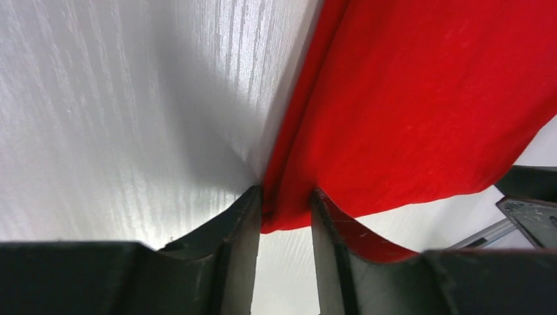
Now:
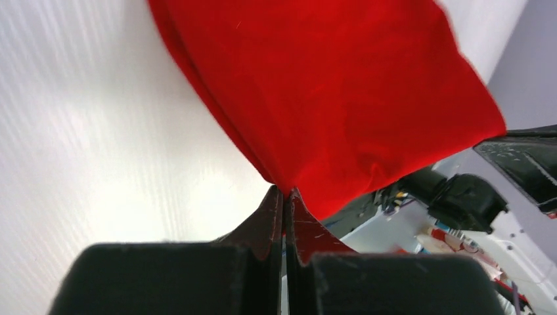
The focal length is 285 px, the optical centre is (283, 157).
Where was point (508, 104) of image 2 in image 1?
out of view
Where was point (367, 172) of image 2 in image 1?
moved
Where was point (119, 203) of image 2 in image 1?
out of view
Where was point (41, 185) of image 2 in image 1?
out of view
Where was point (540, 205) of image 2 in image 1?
moved
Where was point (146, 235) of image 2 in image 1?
out of view
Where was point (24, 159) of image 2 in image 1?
out of view
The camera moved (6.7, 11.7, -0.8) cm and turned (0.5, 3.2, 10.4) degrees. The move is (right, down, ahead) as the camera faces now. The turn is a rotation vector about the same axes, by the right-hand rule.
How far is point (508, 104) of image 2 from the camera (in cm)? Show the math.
In image 1: out of view, so can't triangulate
Depth ~ 64.0 cm
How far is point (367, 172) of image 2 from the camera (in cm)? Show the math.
In image 1: it moved, so can't triangulate
Depth ~ 21.2 cm
